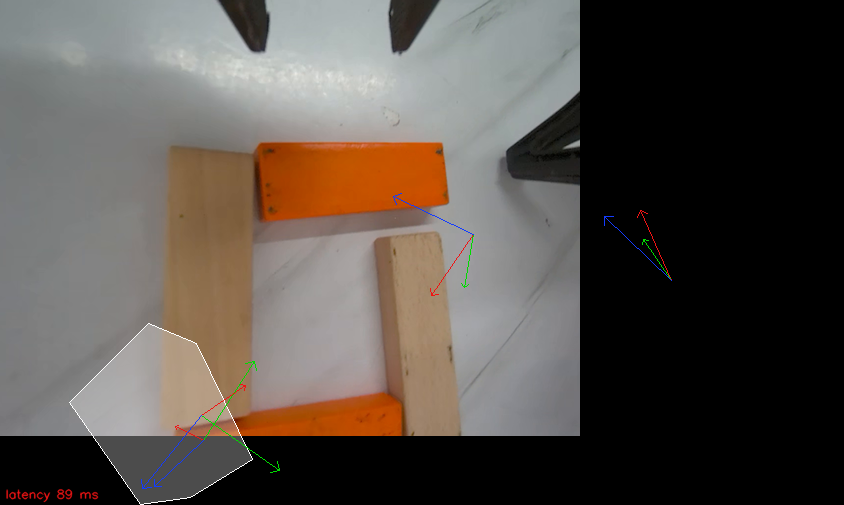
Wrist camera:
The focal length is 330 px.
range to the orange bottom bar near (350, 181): 14 cm.
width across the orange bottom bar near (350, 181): 3 cm.
